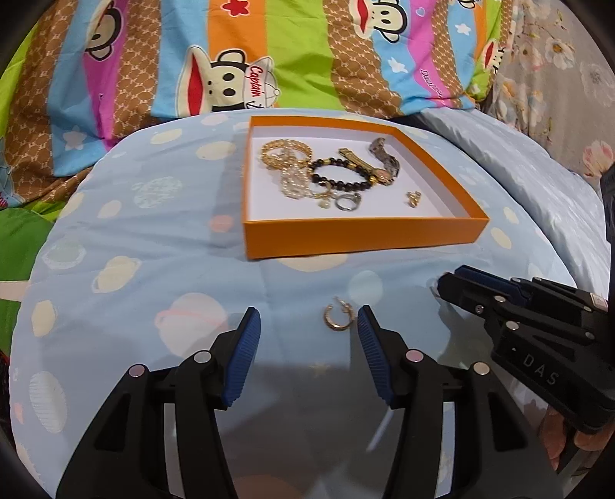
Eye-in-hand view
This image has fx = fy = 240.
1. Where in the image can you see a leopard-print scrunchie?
not in this picture
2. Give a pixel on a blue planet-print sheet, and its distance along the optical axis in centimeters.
(154, 269), 14 cm
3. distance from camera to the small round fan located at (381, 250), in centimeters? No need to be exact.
not in this picture
